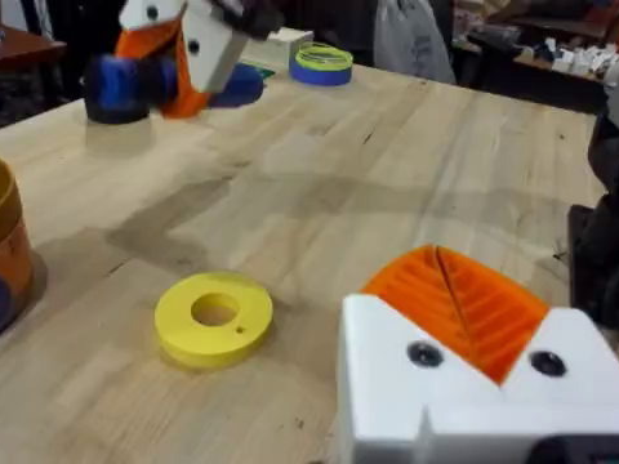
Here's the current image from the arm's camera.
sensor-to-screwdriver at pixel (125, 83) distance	34.9 cm.
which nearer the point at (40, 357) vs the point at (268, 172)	The point at (40, 357).
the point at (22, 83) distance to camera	329.5 cm.
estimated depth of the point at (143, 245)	45.1 cm.
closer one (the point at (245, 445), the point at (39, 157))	The point at (245, 445).
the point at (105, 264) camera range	42.5 cm.
